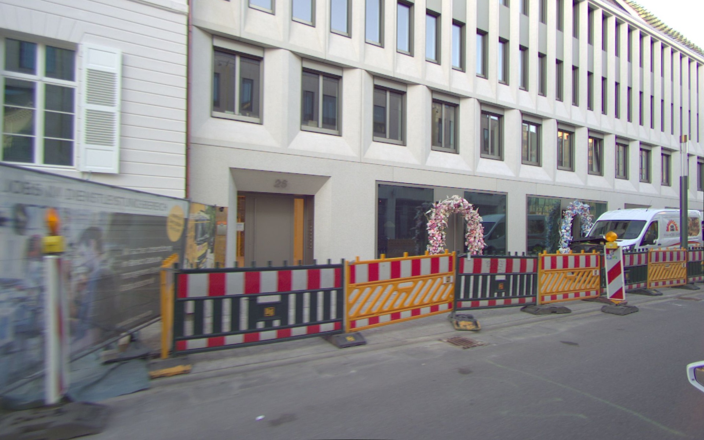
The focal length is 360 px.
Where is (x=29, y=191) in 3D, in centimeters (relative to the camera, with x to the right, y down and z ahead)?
(-286, -26, 317)

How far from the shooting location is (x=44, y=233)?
331 centimetres

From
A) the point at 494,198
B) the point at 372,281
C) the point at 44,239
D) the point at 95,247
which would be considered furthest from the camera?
the point at 494,198

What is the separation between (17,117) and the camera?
300 inches

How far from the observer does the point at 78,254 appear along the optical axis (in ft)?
12.2

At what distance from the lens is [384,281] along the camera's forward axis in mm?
5302

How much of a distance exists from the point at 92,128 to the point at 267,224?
5.22 m

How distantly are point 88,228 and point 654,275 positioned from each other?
40.1ft

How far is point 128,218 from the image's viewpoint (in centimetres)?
455

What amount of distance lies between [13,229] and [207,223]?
5654 millimetres

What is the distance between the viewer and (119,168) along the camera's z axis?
8.27 meters

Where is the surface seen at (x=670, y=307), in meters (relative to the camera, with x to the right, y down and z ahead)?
(6.48, 1.66, 7.40)

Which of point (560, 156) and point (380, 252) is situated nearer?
point (380, 252)

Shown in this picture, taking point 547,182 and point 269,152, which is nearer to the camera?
point 269,152

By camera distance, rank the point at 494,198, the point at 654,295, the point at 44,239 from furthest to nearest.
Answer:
the point at 494,198 > the point at 654,295 > the point at 44,239

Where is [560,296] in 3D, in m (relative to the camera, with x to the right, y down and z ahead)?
(4.27, 1.46, 7.49)

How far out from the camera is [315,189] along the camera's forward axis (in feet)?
38.3

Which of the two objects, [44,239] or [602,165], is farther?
[602,165]

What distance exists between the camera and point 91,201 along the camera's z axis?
3.89 m

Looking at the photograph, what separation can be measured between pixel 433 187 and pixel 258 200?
6306mm

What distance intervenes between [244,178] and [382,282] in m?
6.57

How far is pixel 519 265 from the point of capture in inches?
266

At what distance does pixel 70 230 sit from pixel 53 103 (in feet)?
20.8
